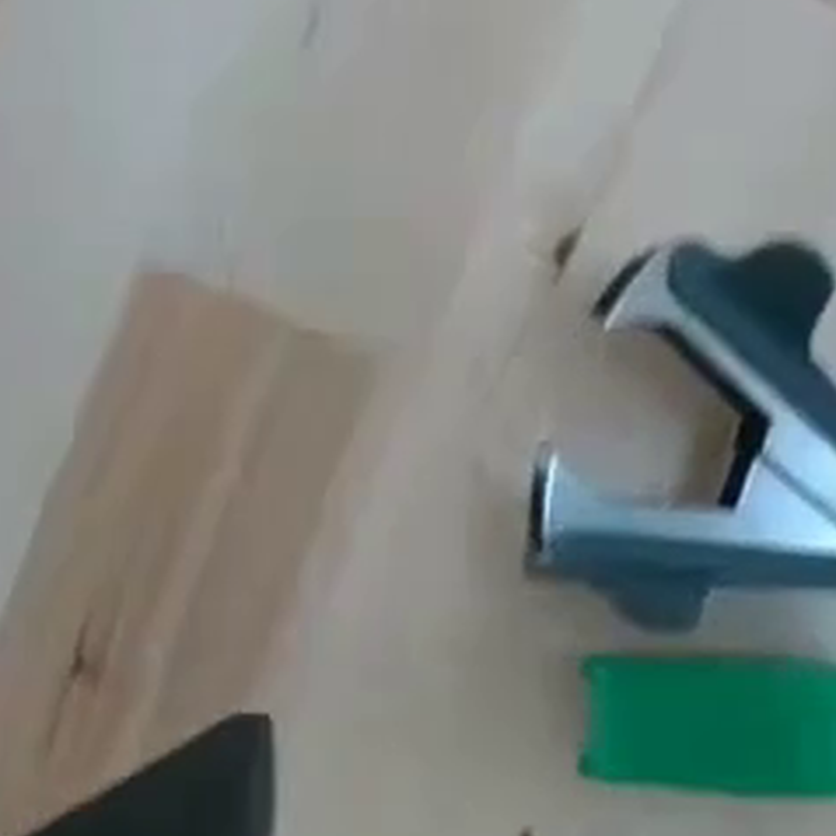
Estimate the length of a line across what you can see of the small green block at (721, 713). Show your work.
True size ≈ 1.8 cm
Edge pixels: (719, 792), (724, 656)
Size in the image = sqrt((724 - 719)^2 + (792 - 656)^2) = 136 px
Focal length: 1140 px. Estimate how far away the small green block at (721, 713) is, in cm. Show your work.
Distance from the camera = focal length * true size / size in the image = 1140 * 1.8 / 136 = 15.1 cm
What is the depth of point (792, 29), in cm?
16.6
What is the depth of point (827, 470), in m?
0.16
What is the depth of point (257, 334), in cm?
16.6
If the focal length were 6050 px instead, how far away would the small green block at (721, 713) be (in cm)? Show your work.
Distance from the camera = focal length * true size / size in the image = 6050 * 1.8 / 136 = 80.1 cm
